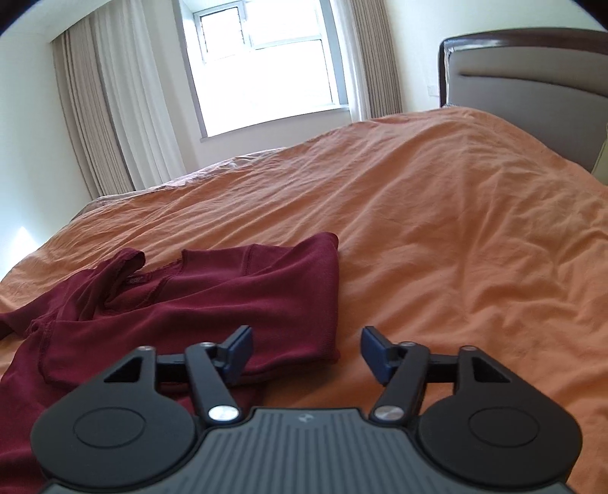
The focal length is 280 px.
- shallower of the orange cover seen at (x=456, y=227) and the spot at pixel (x=179, y=198): the orange cover seen at (x=456, y=227)
- the spot at pixel (x=331, y=186) distance to camera: 17.9 in
- further back: the spot at pixel (x=437, y=320) or the spot at pixel (x=149, y=55): the spot at pixel (x=149, y=55)
